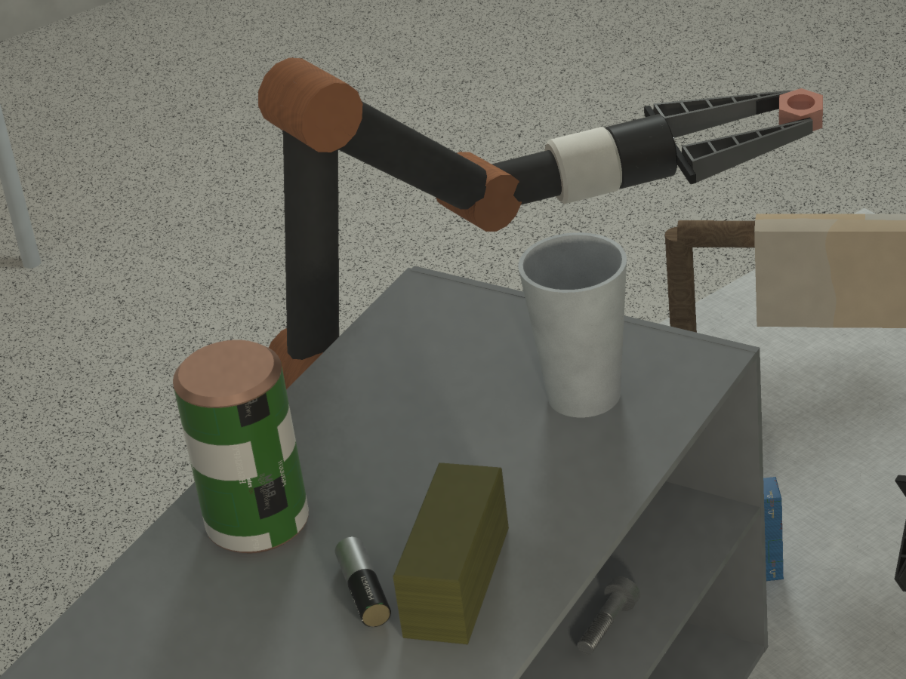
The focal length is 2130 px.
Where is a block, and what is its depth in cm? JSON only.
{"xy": [451, 553], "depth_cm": 123.0}
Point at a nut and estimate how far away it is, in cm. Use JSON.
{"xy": [801, 107], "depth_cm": 191.6}
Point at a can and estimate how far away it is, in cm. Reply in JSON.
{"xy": [241, 445], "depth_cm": 127.3}
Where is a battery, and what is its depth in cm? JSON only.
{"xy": [362, 582], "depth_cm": 126.6}
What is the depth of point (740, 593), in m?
1.579
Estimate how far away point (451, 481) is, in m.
1.284
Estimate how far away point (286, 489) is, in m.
1.307
